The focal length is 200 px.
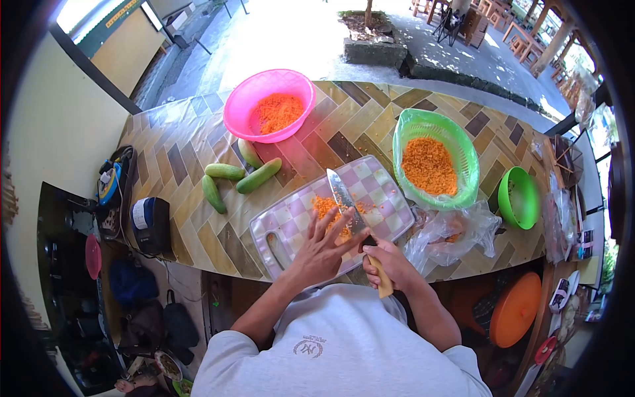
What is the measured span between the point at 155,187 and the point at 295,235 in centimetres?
51.6

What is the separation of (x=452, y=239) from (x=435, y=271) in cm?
9.1

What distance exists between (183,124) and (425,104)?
33.06 inches

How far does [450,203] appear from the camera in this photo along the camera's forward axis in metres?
0.344

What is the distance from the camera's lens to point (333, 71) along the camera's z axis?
6.215 feet

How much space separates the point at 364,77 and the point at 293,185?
6.162ft

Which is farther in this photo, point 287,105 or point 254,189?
point 287,105

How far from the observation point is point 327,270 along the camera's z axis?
0.357m

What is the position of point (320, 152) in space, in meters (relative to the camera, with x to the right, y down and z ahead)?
(0.013, -0.105, 0.522)

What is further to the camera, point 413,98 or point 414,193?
point 413,98

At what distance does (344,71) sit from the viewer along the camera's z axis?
74.20 inches

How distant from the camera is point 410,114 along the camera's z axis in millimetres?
396

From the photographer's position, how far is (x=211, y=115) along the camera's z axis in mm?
589

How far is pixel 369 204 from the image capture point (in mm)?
464

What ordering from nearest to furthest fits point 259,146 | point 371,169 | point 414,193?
1. point 414,193
2. point 371,169
3. point 259,146

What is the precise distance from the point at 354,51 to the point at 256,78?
1.723 m

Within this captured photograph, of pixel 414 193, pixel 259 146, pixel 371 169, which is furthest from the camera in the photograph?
pixel 259 146

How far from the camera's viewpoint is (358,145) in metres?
0.520

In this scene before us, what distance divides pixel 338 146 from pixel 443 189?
289 mm

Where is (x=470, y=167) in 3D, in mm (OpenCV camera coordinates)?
(373, -63, 384)

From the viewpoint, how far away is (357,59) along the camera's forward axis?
1.833m

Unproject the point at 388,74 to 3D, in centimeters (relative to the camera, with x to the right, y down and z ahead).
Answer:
(81.2, -132.5, 188.3)

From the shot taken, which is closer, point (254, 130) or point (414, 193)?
point (414, 193)
